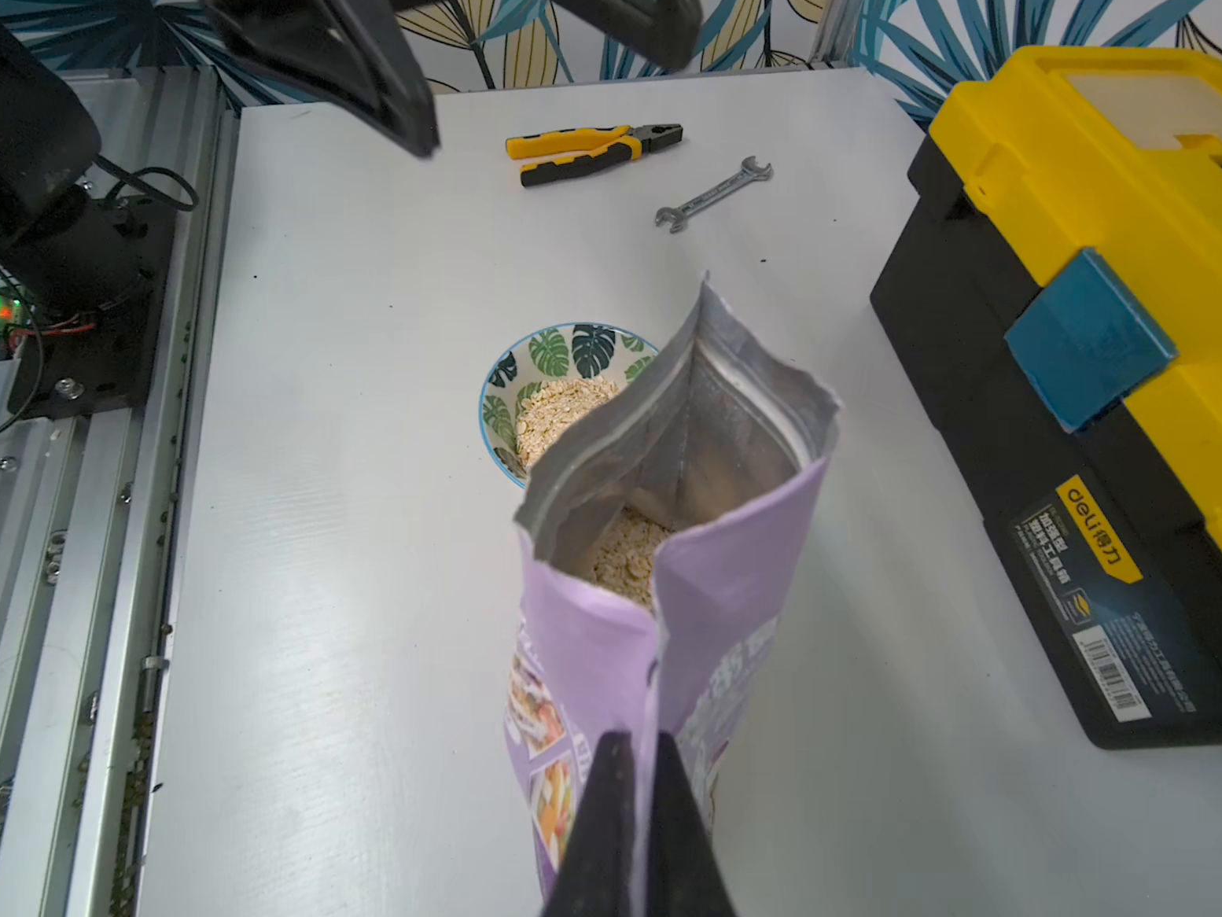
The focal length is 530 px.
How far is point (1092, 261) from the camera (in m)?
0.25
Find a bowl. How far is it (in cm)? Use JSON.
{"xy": [569, 351], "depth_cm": 34.6}
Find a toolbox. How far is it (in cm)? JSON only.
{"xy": [1135, 298], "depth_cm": 24.1}
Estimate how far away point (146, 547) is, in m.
0.30
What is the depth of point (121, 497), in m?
0.32
